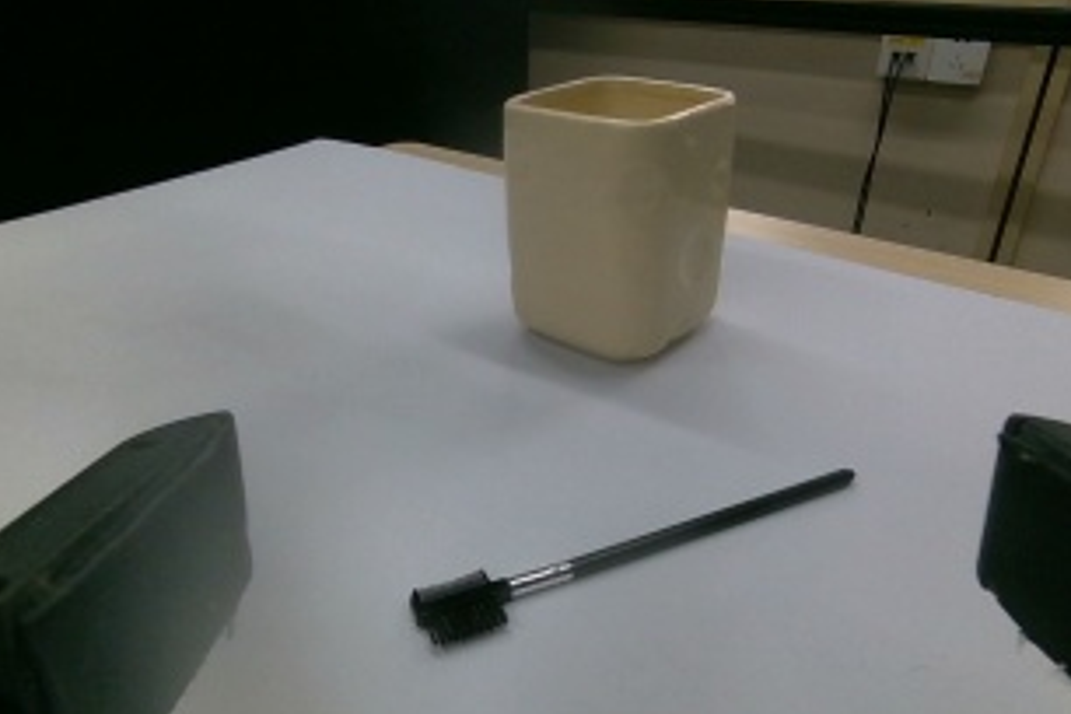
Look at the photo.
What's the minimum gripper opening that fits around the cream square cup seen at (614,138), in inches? around 3.8 inches
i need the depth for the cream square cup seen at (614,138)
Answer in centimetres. around 29.0 centimetres
